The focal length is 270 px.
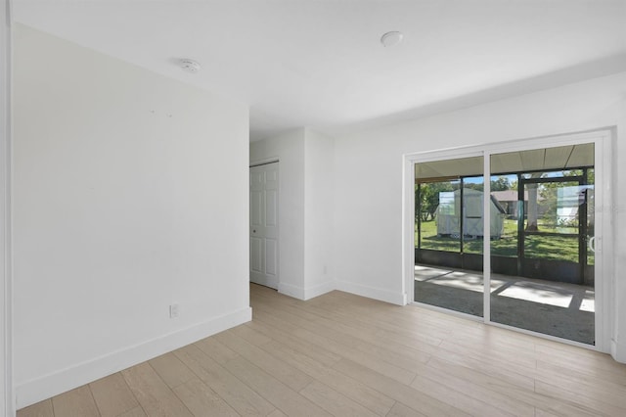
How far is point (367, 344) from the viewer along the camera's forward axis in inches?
103

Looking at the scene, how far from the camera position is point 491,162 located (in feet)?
10.2

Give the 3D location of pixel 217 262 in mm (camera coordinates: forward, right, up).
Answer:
(2846, -997, -567)

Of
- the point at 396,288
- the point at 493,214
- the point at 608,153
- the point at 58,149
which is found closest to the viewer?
the point at 58,149

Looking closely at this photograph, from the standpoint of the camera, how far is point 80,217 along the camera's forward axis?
6.54ft

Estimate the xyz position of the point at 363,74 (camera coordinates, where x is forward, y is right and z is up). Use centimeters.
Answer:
(239, 44, 117)

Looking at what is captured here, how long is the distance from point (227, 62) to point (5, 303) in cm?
200

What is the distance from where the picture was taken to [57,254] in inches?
74.4

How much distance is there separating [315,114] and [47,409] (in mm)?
3393

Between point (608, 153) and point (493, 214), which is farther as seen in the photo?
point (493, 214)

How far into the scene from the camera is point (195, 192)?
266 cm

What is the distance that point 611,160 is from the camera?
7.96 ft

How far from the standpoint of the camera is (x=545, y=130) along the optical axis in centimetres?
267

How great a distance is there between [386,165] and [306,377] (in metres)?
2.78

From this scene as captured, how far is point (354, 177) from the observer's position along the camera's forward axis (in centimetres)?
417

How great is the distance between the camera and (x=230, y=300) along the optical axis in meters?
2.96

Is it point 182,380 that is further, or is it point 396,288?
point 396,288

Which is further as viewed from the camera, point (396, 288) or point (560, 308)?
point (396, 288)

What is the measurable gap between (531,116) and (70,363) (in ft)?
14.7

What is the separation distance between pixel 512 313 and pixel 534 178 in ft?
4.94

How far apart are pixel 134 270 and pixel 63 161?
37.6 inches

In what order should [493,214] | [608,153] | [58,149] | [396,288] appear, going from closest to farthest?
[58,149], [608,153], [493,214], [396,288]

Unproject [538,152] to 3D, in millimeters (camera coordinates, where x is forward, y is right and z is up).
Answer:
(2824, 2339, 583)
